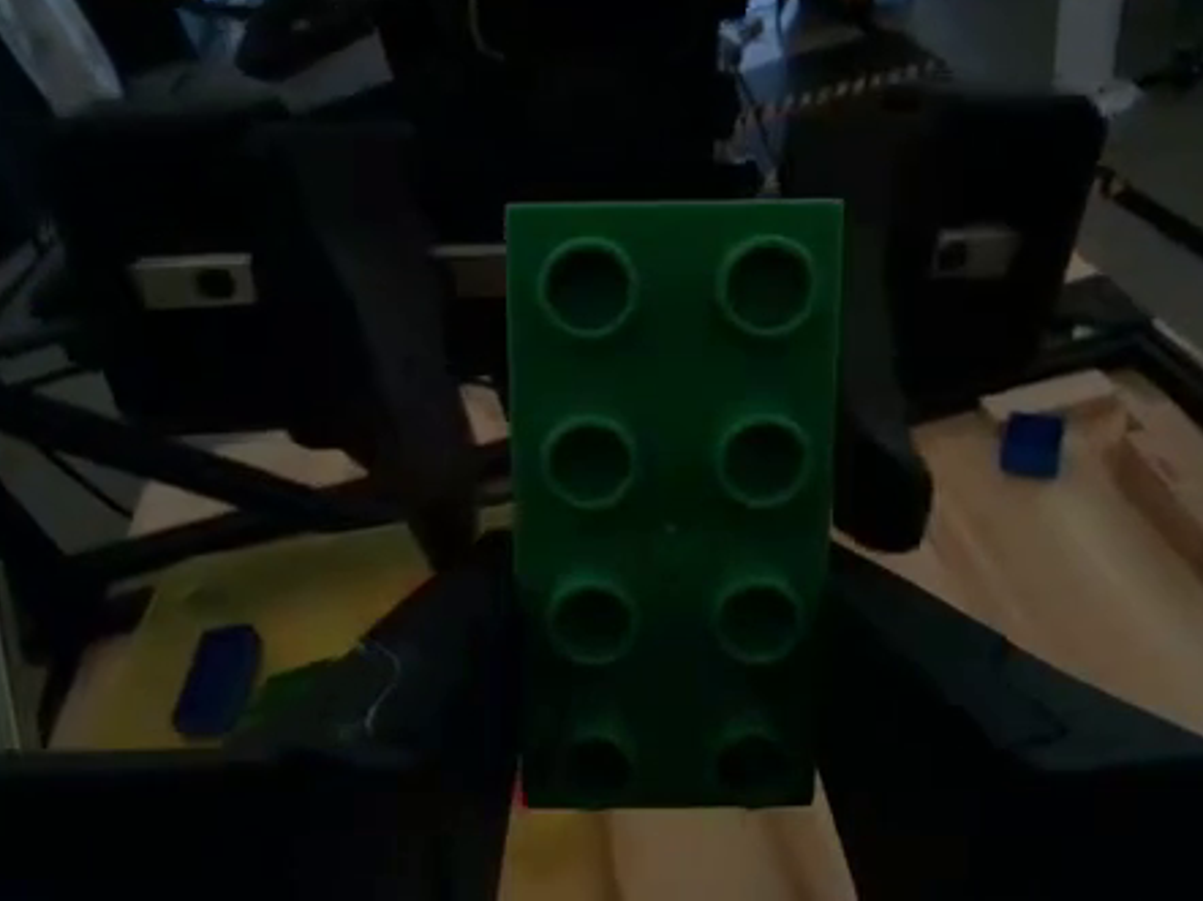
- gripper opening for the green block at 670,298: 3 cm.
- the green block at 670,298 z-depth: 9 cm.
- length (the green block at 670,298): 6 cm.
